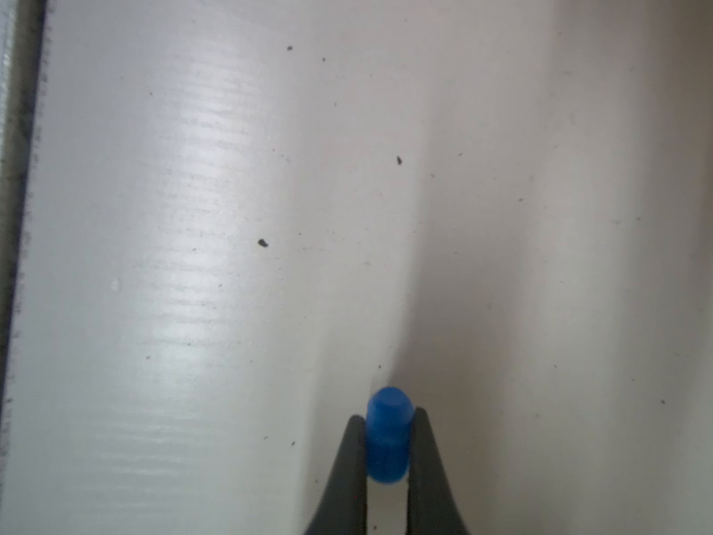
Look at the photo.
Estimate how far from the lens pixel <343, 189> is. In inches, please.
~4.5 inches.
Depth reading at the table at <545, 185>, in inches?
~4.9 inches.
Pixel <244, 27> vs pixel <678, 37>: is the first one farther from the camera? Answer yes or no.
No.
